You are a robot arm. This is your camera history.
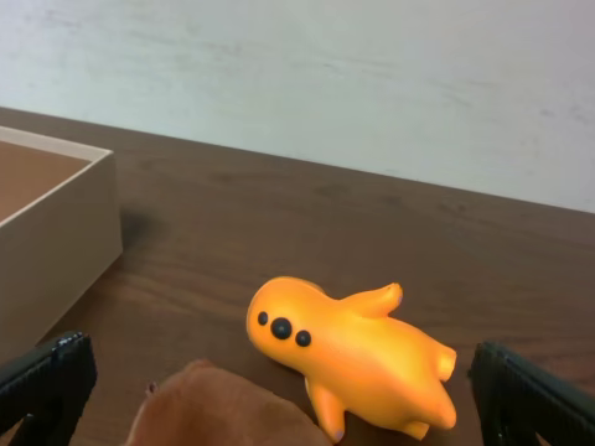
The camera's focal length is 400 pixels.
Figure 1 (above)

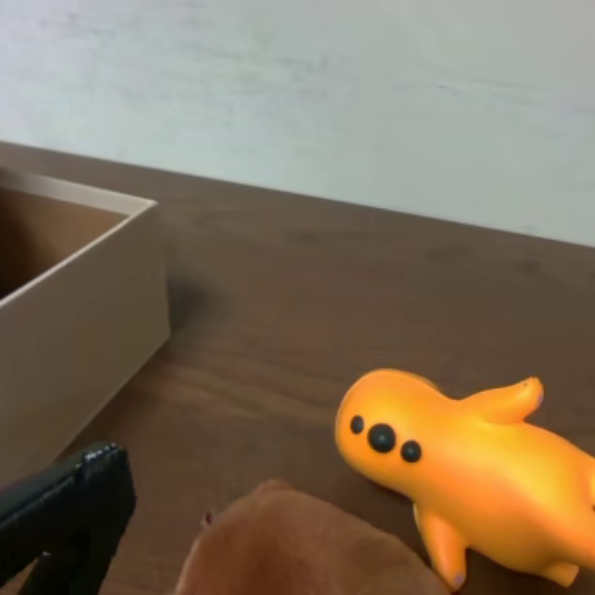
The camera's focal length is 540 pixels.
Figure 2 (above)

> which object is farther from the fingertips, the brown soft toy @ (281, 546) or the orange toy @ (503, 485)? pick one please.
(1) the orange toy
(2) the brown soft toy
(1) the orange toy
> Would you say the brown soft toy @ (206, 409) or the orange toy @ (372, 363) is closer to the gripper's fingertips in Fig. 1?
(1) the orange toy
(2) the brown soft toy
(2) the brown soft toy
